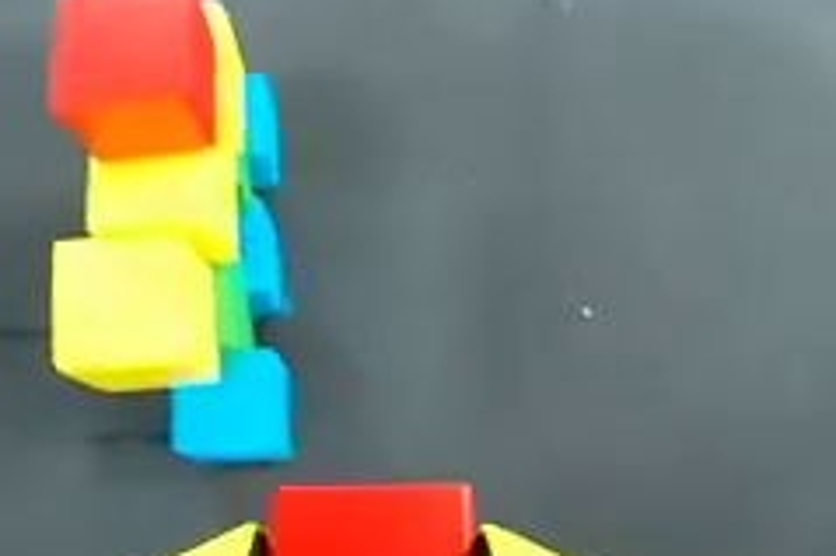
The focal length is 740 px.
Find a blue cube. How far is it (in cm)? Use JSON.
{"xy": [232, 417], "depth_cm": 20.5}
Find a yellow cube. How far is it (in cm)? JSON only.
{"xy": [131, 302], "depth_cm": 15.6}
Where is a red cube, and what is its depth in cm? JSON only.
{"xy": [131, 50], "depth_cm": 14.0}
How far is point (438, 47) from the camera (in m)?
0.277
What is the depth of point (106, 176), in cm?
16.4
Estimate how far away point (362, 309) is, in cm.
24.6
